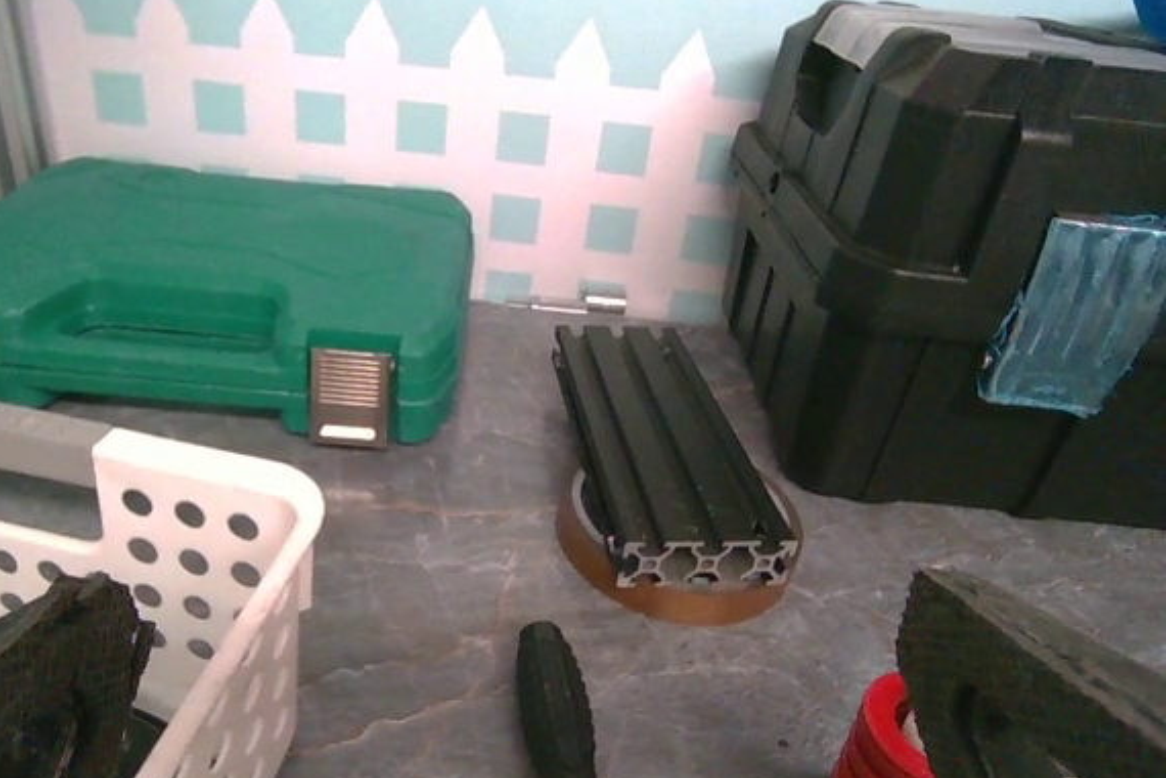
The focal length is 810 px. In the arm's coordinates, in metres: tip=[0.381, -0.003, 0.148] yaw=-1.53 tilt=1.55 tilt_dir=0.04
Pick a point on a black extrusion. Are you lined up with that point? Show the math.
Black extrusion: at (665, 457)
Going straight down, the gripper lands: below the image
Offset right in the image ≈ 0.042 m
Offset up in the image ≈ 0.187 m
Image right, in the arm's axes = (cos(yaw), sin(yaw)) = (cos(-1.53), sin(-1.53)) = (0.041, -0.999)
Image up, in the arm's axes = (-sin(yaw), cos(yaw)) = (0.999, 0.041)
Move = offset right × image right + offset up × image up = 0.042 × (0.041, -0.999) + 0.187 × (0.999, 0.041) = (0.189, -0.034) m
Goal = tip + move = (0.381, -0.003) + (0.189, -0.034) = (0.570, -0.037) m
Length of the move = √(0.189² + (-0.034)²) = 0.192 m
Lined up (within 0.02 m)? 0.192 ≥ 0.02, so no
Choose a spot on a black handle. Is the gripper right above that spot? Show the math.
Black handle: at (563, 721)
Going straight down, the gripper lands: below the image
Offset right in the image ≈ 0.007 m
Offset up in the image ≈ 0.088 m
Image right, in the arm's axes = (cos(yaw), sin(yaw)) = (cos(-1.53), sin(-1.53)) = (0.041, -0.999)
Image up, in the arm's axes = (-sin(yaw), cos(yaw)) = (0.999, 0.041)
Move = offset right × image right + offset up × image up = 0.007 × (0.041, -0.999) + 0.088 × (0.999, 0.041) = (0.088, -0.003) m
Goal = tip + move = (0.381, -0.003) + (0.088, -0.003) = (0.469, -0.006) m
Length of the move = √(0.088² + (-0.003)²) = 0.088 m
Lined up (within 0.02 m)? 0.088 ≥ 0.02, so no
